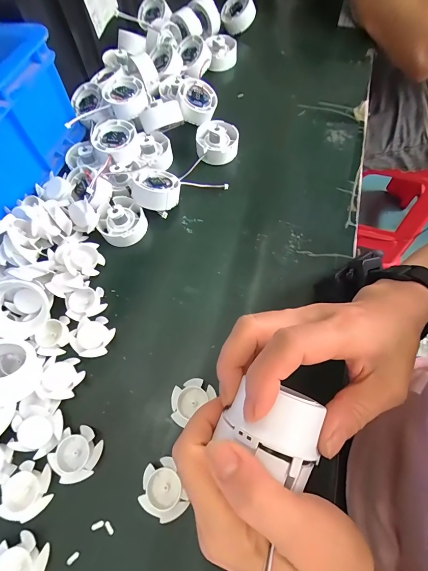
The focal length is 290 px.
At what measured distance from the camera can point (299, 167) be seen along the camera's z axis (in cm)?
38.0

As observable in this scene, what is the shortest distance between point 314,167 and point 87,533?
1.439 feet

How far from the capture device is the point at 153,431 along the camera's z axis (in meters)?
0.261

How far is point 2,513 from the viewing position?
0.231 meters

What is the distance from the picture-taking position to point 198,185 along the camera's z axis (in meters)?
0.363

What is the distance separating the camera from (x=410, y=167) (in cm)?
75.1

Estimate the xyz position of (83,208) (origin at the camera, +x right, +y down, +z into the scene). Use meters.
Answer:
(-0.140, -0.083, 0.317)

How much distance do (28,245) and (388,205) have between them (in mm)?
1491

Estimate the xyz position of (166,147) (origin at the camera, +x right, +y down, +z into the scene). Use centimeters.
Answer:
(-6.2, -18.0, 38.4)

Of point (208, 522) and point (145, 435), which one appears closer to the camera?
point (208, 522)

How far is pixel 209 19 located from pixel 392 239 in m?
0.849

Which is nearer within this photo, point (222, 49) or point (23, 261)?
point (23, 261)

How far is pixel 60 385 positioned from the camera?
0.874ft

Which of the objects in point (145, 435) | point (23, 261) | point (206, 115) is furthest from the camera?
point (206, 115)

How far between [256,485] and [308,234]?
0.268 metres

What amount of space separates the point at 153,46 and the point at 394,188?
3.987 ft

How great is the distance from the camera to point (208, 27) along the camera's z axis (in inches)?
18.37

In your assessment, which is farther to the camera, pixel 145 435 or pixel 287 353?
pixel 145 435

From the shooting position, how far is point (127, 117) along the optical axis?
0.381m

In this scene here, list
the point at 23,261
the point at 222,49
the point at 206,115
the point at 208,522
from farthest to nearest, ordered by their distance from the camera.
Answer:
the point at 222,49
the point at 206,115
the point at 23,261
the point at 208,522

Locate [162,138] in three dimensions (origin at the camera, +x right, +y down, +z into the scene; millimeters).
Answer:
(-67, -192, 384)

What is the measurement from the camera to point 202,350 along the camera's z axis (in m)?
0.288

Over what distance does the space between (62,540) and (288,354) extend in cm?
24.6
